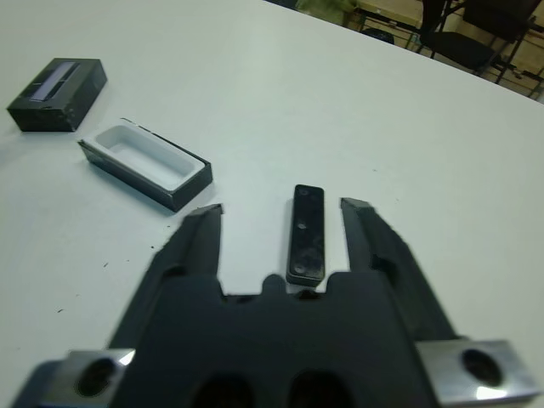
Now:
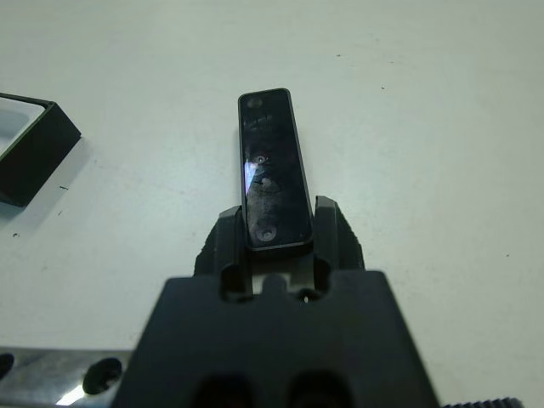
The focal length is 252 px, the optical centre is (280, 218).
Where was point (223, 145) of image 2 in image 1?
[289, 210]
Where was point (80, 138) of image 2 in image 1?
[211, 182]
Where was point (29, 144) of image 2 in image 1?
[193, 181]
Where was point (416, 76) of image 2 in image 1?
[417, 201]
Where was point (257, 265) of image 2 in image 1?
[293, 282]
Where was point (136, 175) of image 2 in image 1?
[238, 213]
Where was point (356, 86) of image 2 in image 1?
[376, 197]
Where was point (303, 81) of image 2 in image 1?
[345, 185]
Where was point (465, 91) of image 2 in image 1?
[446, 220]
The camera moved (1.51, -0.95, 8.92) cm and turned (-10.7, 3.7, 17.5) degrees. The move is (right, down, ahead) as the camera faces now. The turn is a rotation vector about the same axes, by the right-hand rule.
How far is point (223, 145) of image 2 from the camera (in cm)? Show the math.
Same point in image 1: (289, 210)
Lens distortion: small
Without the rotation = (289, 210) rotated by (10.7, -3.7, -17.5) degrees = (263, 163)
Disparity in x = 263 - 223 = 40 px
Pixels from centre = 263 - 280 = -17 px
Depth = (focal length * move right - pixels from centre * move ahead) / disparity = (252 * 1.51 - (-17) * 8.92) / 40 = (380.52 - (-151.64)) / 40 = 532.16 / 40 = 13.3 cm
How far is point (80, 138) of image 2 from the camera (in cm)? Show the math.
Same point in image 1: (211, 182)
Lens distortion: small
Without the rotation = (211, 182) rotated by (10.7, -3.7, -17.5) degrees = (175, 158)
Disparity in x = 175 - 80 = 95 px
Pixels from centre = 175 - 280 = -105 px
Depth = (focal length * move right - pixels from centre * move ahead) / disparity = (252 * 1.51 - (-105) * 8.92) / 95 = (380.52 - (-936.6)) / 95 = 1317.12 / 95 = 13.9 cm
